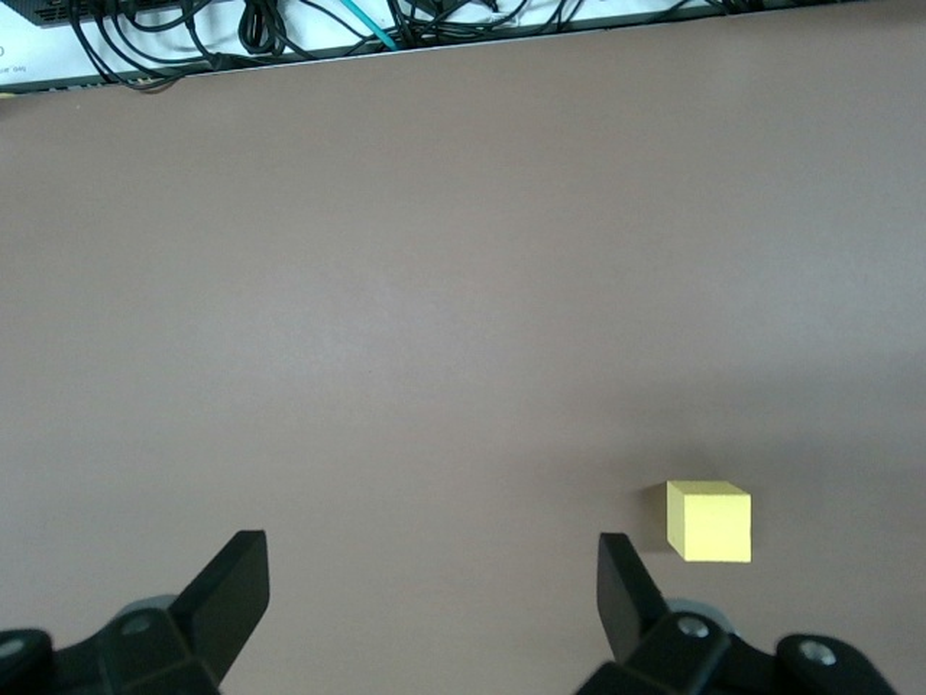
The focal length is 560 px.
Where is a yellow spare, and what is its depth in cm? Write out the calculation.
Pixel: (708, 523)
Endpoints: (666, 521), (750, 521)
Size in pixels = 750 - 666 = 84 px
Physical size ~ 7.8 cm
Distance = focal length * physical size / size in pixels = 560 * 7.8 / 84 = 52.0 cm
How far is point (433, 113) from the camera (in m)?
0.608
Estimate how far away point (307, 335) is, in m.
0.617
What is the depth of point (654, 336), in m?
0.586
